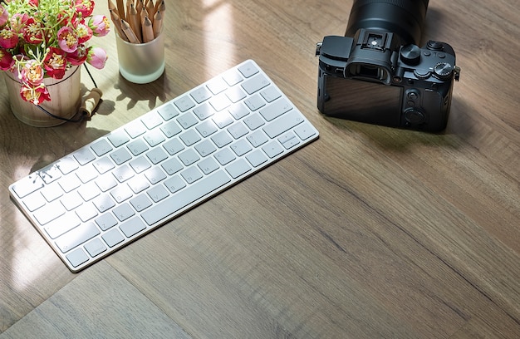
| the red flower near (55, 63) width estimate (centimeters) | 2.7 |
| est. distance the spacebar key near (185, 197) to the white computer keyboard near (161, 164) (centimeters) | 4.2 |
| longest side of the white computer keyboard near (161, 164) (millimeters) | 264 |
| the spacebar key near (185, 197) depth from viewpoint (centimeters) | 117.0 |
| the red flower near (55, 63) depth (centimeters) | 113.1 |
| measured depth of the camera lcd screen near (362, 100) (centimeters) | 119.9 |
